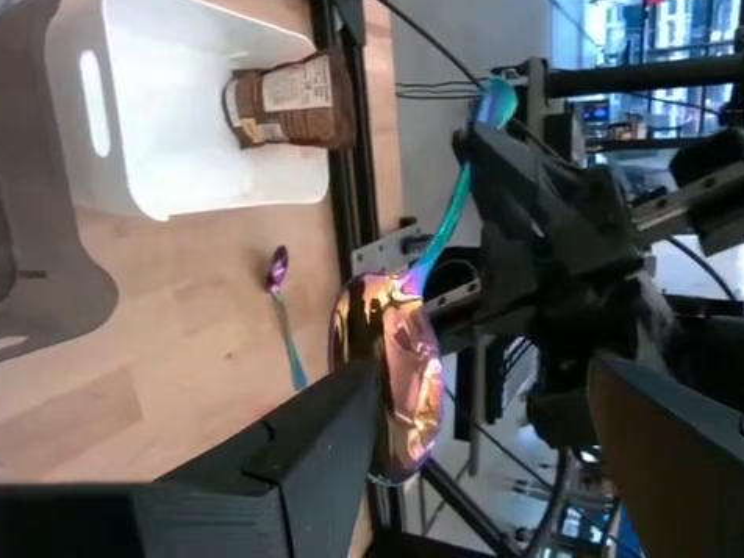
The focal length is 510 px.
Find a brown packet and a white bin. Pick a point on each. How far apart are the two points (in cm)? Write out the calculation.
Brown packet: pixel (286, 102), depth ≈ 41.7 cm
White bin: pixel (143, 50), depth ≈ 37.0 cm
Offset in the image plane ≈ 9.6 cm
Depth offset = 41.7 − 37.0 = 4.7 cm
Distance = √(offset in the image plane² + depth offset²) = √(9.6² + 4.7²) = 10.7 cm
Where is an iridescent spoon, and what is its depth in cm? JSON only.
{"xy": [279, 260], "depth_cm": 49.2}
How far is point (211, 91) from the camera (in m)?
0.428
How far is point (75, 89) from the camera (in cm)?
28.6
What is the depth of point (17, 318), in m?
0.291
